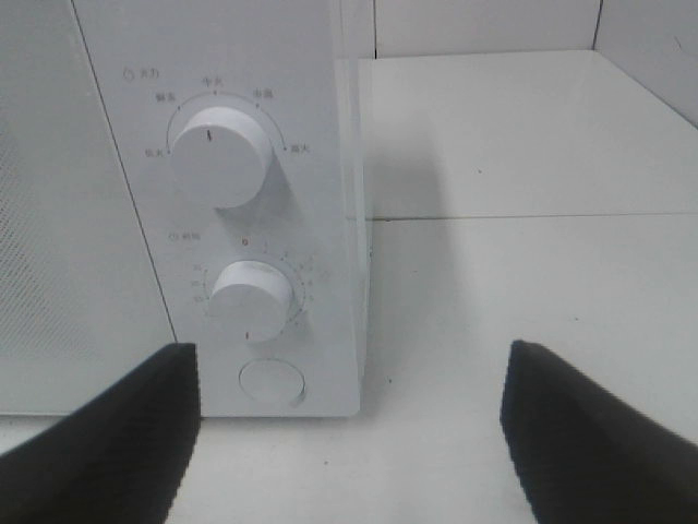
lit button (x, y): no lit button in this image
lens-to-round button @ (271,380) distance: 29.9 cm
